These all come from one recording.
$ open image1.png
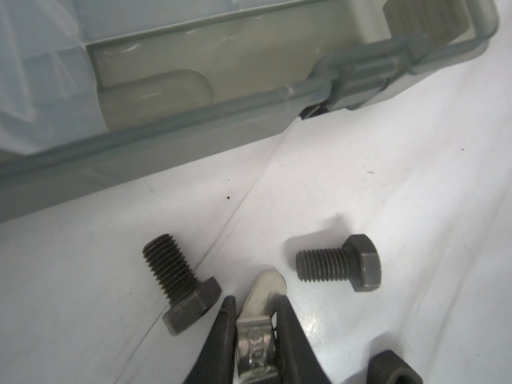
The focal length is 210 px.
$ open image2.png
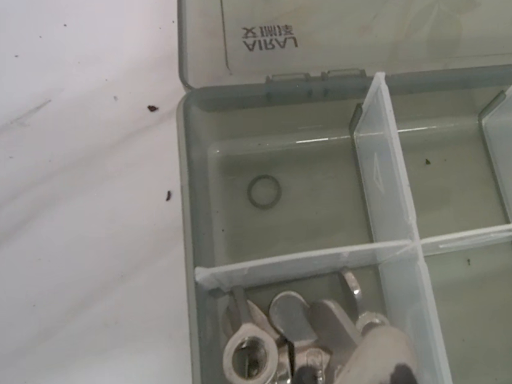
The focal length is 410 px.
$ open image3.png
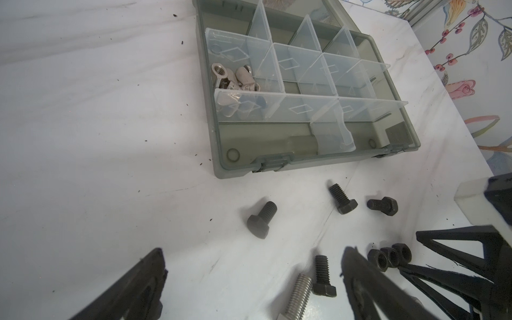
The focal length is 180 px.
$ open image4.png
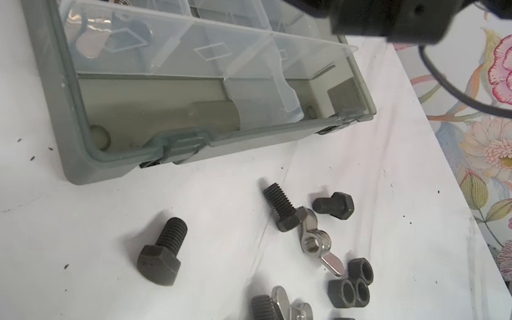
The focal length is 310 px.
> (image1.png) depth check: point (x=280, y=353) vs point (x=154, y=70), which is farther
That would be point (x=154, y=70).
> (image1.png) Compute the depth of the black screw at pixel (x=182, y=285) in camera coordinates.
About 8.7 cm from the camera.
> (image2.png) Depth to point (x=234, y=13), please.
The camera is 21.1 cm from point (x=234, y=13).
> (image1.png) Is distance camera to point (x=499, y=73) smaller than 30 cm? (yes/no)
yes
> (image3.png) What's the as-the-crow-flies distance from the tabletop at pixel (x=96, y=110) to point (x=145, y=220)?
approx 10.8 cm
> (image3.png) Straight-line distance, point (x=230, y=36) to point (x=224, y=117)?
My estimate is 7.6 cm.
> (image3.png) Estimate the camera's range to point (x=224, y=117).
Looks like 19.9 cm.
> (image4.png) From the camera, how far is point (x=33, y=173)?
Approximately 13.6 cm.
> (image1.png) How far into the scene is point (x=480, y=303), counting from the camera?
That's 12.0 cm.
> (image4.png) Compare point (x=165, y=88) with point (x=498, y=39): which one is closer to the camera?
Point (x=165, y=88).
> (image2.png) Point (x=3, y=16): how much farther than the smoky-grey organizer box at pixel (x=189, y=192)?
Something like 7.6 cm.
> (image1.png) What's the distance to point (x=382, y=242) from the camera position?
Roughly 11.4 cm from the viewpoint.
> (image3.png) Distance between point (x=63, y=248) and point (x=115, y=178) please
I'd say 5.6 cm.
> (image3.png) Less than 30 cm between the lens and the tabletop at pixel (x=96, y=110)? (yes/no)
yes
